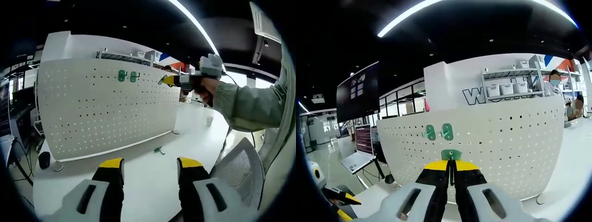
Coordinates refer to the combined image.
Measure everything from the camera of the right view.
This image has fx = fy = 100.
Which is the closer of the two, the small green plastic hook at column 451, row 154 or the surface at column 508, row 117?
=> The small green plastic hook at column 451, row 154
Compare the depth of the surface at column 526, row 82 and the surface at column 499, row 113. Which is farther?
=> The surface at column 526, row 82
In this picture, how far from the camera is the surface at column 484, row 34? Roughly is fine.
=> 1590 millimetres
